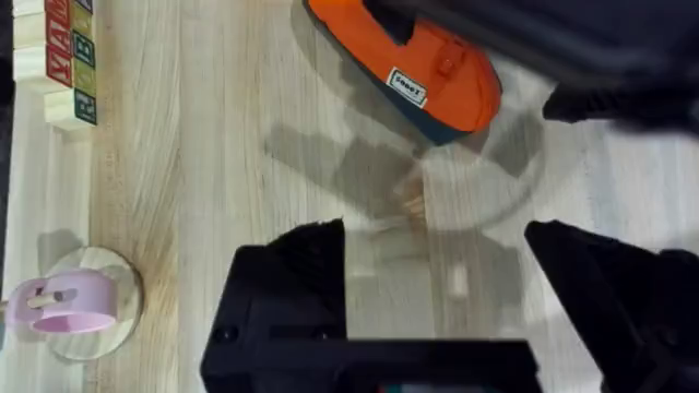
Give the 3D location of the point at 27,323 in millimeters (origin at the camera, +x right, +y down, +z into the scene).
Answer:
(-216, 84, 270)

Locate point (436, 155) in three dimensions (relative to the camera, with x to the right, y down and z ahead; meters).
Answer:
(0.081, -0.040, 0.356)

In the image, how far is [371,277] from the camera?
0.348 meters

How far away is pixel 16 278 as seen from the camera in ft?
1.255

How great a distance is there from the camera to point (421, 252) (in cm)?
34.7

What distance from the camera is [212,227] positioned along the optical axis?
0.369 meters

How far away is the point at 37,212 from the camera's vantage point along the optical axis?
38.9cm

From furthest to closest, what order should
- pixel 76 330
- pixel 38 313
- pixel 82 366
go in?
pixel 82 366
pixel 76 330
pixel 38 313

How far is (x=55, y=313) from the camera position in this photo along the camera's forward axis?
0.276 metres

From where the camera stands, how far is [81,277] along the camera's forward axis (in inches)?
11.67

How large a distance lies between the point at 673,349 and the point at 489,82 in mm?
213

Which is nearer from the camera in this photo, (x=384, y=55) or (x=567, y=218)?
(x=384, y=55)

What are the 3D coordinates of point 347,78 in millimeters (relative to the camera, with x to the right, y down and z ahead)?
(1, -115, 374)

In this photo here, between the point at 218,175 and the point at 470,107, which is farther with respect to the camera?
the point at 218,175

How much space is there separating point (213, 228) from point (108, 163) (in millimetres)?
127

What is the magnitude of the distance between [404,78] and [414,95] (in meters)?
0.017

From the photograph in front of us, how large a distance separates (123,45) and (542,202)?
0.430 metres

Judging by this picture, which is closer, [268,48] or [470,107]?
[470,107]

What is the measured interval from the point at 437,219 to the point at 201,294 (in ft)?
0.730

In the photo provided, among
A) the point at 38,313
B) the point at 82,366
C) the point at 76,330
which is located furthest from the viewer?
the point at 82,366

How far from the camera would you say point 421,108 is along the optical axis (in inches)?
13.01

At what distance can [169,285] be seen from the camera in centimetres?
36.6

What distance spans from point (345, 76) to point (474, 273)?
21.3cm
